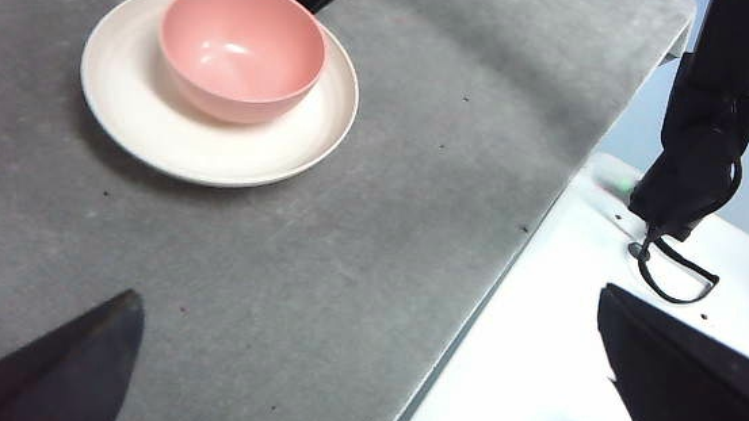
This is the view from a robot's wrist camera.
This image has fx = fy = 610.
Tell me the sideways offset of the black arm post relative to the end effector. (in millimeters)
Answer: Around 259 millimetres to the right.
What is the remaining forward travel for the fingers to reach the black arm post? (in millimeters)
Answer: Approximately 348 millimetres.
